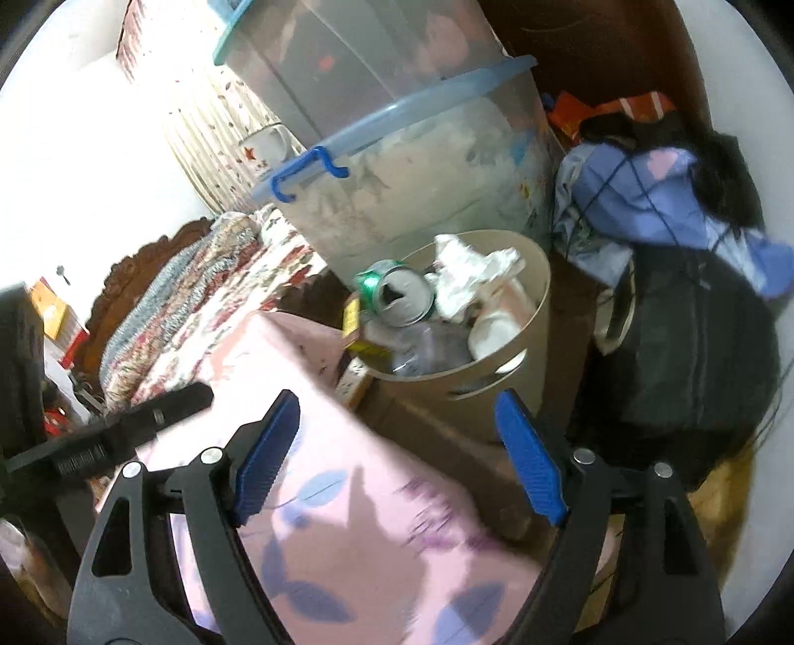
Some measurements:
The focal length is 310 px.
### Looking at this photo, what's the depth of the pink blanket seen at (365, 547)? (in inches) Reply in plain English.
The pink blanket seen at (365, 547) appears at a camera distance of 5.6 in.

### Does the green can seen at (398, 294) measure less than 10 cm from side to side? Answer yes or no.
Yes

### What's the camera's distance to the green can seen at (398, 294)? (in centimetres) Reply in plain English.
The green can seen at (398, 294) lies at roughly 28.4 cm from the camera.

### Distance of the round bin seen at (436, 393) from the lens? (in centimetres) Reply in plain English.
Looking through the camera, the round bin seen at (436, 393) is about 24.9 cm away.

